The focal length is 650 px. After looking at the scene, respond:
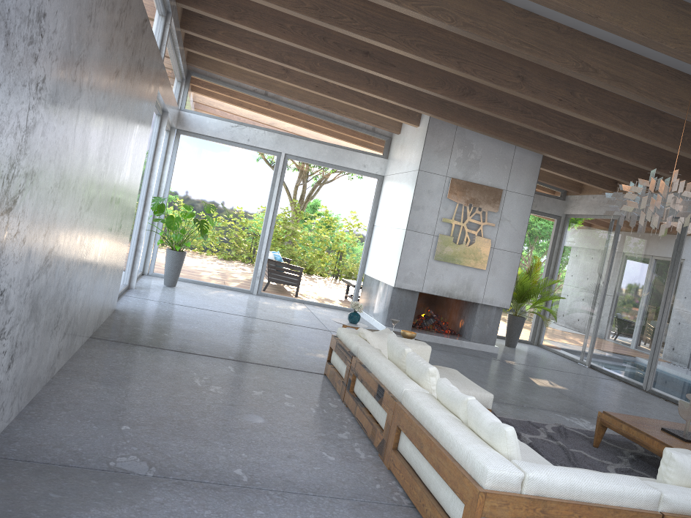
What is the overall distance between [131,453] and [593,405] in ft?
20.1

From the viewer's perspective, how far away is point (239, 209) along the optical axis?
11949mm

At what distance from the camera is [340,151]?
1218cm

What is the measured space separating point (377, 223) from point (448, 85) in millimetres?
4133

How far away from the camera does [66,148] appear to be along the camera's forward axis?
3764mm

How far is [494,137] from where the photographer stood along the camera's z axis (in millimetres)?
10033

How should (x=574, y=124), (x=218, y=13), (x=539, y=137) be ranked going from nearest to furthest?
(x=218, y=13), (x=574, y=124), (x=539, y=137)

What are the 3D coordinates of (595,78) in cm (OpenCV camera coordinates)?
(244, -176, 634)

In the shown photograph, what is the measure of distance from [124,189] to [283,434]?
3.28m

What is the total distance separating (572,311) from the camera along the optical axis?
40.4ft

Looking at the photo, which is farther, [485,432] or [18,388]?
[18,388]

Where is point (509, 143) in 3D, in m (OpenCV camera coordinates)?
(2.55, -1.80, 10.08)

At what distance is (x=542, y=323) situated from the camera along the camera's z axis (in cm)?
1326

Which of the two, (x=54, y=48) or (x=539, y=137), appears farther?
(x=539, y=137)

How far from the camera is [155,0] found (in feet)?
22.0

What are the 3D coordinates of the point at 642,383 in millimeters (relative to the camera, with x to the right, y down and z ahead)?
(4663, 1949, 10243)

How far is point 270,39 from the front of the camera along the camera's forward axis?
29.9ft

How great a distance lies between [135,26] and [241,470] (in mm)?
3646

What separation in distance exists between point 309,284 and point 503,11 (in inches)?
282

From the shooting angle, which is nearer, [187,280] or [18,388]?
[18,388]

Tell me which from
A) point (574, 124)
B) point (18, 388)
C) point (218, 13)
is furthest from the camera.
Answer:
point (574, 124)

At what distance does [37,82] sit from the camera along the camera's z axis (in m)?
2.96

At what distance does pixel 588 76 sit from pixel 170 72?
609cm
